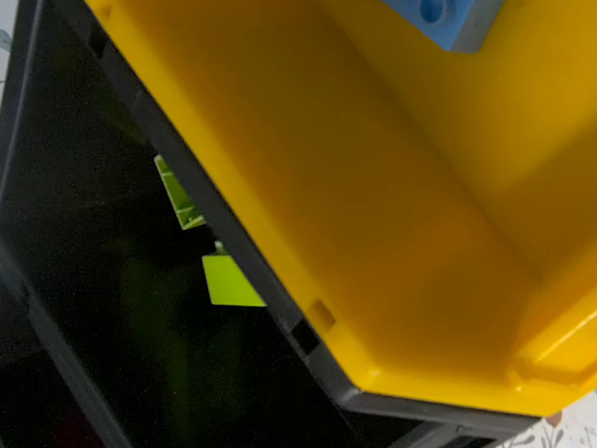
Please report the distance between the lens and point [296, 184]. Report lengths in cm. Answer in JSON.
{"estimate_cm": 12.4}
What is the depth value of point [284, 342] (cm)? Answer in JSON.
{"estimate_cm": 24.6}
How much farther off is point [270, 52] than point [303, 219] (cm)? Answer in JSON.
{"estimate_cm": 3.4}
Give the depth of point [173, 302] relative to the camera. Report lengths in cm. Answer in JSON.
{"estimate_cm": 23.7}
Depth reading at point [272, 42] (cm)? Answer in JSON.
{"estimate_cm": 15.6}
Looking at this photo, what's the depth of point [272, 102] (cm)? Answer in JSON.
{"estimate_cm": 13.9}
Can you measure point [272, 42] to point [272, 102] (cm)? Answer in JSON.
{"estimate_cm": 2.6}
